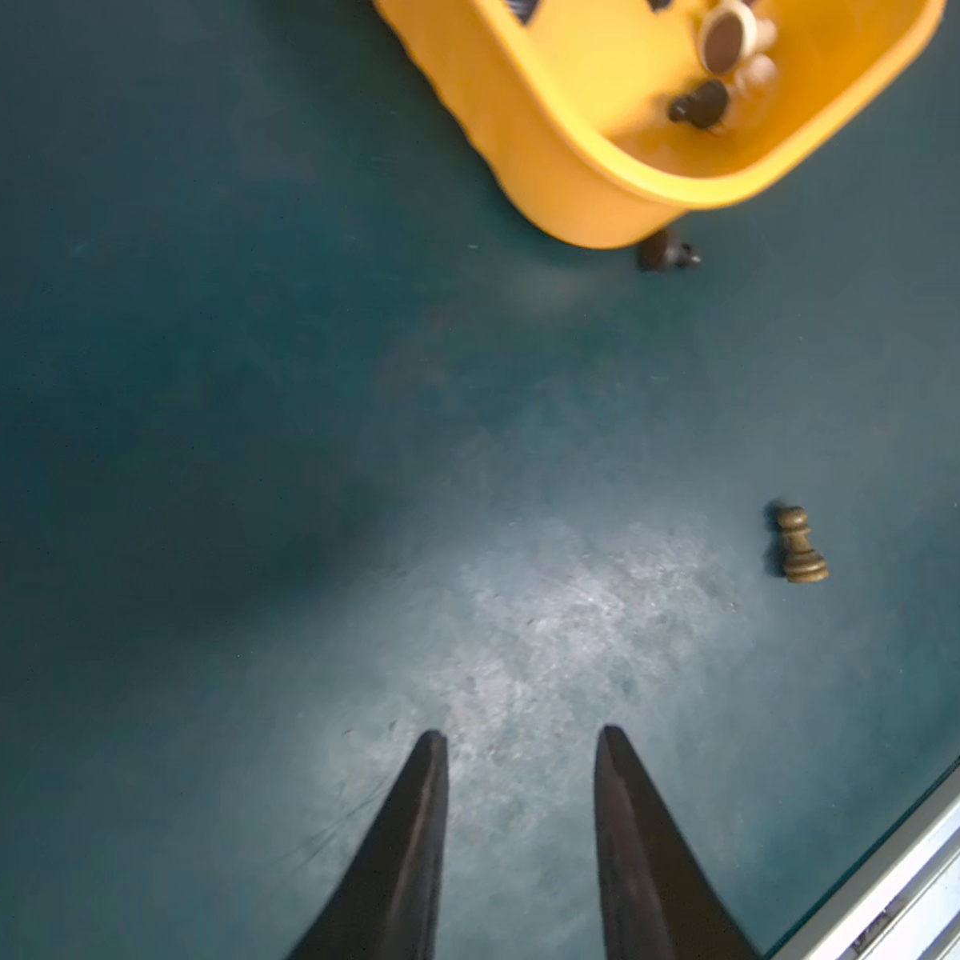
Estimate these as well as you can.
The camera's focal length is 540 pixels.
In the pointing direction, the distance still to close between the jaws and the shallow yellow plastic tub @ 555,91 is nine centimetres.
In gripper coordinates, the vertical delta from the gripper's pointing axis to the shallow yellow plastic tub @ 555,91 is ten centimetres up.
